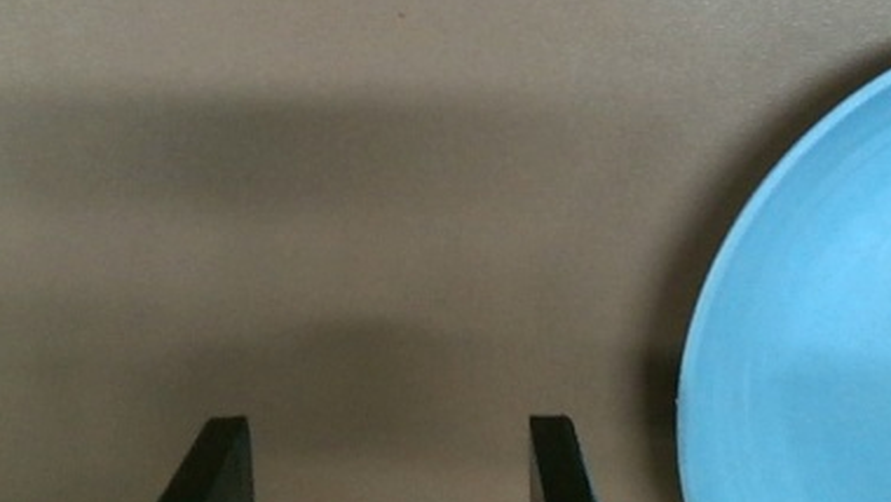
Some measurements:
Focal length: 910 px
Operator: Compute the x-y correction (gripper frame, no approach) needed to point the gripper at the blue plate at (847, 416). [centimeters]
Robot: 11 cm right and 2 cm down
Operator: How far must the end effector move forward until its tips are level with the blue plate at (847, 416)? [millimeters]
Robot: 62 mm
